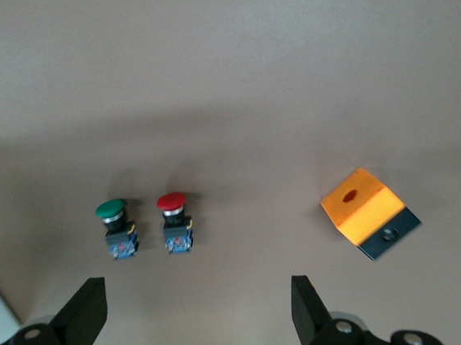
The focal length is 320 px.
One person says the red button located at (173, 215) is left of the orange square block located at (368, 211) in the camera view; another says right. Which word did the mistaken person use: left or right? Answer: right
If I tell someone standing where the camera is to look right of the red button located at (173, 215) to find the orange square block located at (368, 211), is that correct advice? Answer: yes
